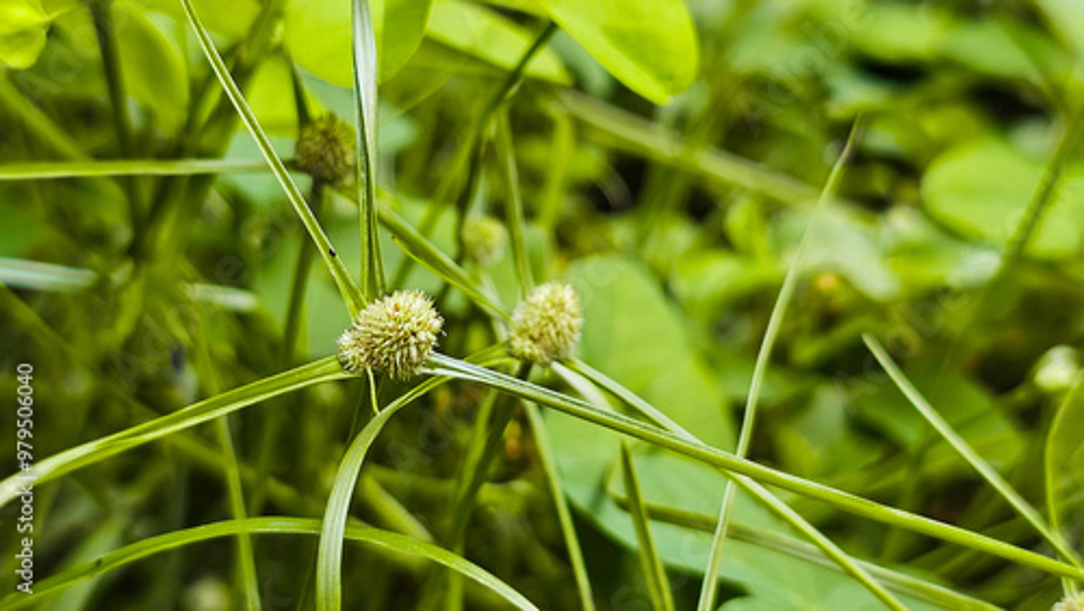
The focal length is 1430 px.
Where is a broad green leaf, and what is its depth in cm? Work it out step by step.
Position in the image: (647, 345)
Edges: (582, 261), (725, 447)
Span in pixels = √((725 − 582)² + (447 − 261)²) = 235 px
True span ≈ 2.6 cm
Depth = focal length × true span ÷ span in pixels = 1430 × 2.6 ÷ 235 = 15.8 cm
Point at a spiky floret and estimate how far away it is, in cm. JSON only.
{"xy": [391, 336], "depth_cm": 10.3}
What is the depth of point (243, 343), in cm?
15.6
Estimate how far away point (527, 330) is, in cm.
11.6
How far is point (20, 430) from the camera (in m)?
0.16
